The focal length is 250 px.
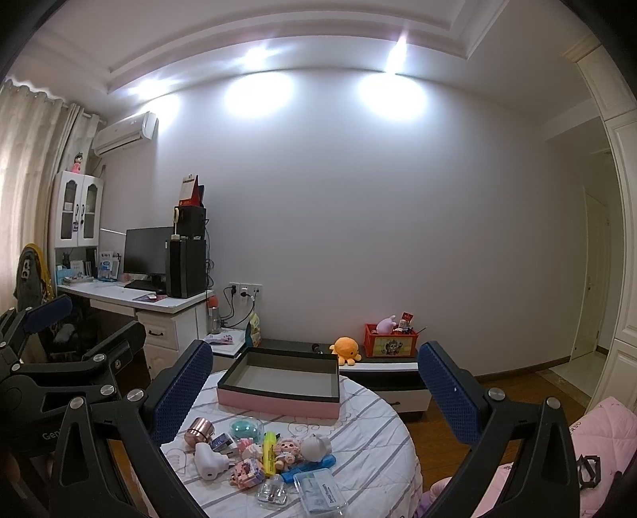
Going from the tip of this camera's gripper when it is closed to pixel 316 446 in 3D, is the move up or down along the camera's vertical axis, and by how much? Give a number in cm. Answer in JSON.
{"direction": "down", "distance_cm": 24.7}

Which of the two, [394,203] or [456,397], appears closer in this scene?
[456,397]

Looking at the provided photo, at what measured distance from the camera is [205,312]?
1538 mm

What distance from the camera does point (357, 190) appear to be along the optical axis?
1.577 meters

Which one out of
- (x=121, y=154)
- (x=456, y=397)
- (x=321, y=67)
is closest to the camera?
(x=456, y=397)

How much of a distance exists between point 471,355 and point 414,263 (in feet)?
3.146

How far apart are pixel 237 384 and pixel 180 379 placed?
0.577m

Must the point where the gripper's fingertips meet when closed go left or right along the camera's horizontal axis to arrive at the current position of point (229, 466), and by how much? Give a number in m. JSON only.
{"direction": "left", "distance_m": 0.144}

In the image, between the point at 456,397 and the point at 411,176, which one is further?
the point at 411,176

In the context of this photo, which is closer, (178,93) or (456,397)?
(456,397)

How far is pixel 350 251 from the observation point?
1.614m

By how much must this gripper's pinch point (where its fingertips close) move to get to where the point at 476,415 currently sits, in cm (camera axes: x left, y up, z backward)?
(-5.5, -1.3, 6.9)

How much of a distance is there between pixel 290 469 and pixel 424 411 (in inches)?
57.81

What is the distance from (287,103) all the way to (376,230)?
118.1 centimetres

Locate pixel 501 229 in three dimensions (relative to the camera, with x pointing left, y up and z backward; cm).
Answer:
(-152.0, 34.8, -152.9)

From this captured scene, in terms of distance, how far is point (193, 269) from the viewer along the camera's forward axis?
1.446 meters

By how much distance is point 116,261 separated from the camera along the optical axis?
5.593 feet

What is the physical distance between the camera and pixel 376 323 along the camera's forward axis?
1648mm

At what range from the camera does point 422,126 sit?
149.9 cm

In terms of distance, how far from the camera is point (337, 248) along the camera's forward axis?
1.617 metres

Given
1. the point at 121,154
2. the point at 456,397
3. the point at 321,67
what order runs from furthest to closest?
the point at 121,154 > the point at 321,67 > the point at 456,397

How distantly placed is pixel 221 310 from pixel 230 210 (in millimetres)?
722

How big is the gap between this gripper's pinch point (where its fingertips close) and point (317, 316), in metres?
1.557

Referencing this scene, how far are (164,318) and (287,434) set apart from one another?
1.079m

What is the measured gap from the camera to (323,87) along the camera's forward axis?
59.55 inches

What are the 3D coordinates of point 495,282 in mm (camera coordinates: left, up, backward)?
(-1457, -78, -1570)

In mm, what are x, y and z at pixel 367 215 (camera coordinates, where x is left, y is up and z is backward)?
(-364, 382, -1588)
